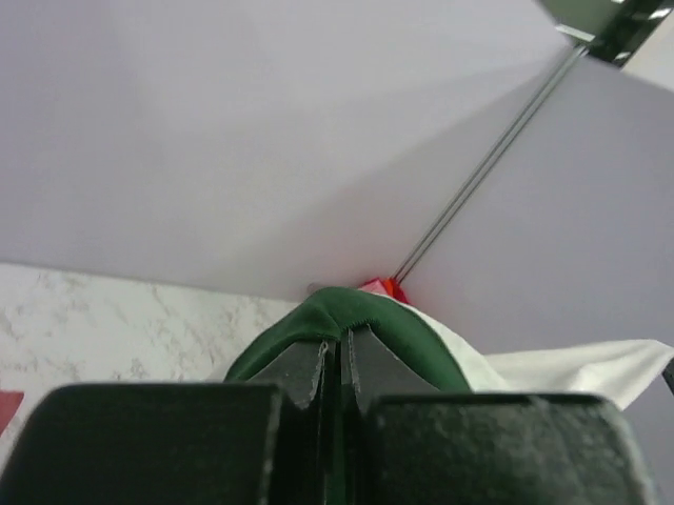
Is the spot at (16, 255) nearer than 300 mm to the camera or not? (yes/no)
No

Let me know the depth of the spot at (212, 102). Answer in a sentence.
The spot at (212, 102) lies at roughly 746 mm from the camera.

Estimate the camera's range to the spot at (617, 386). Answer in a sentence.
From where the picture was taken, the spot at (617, 386) is about 445 mm away.

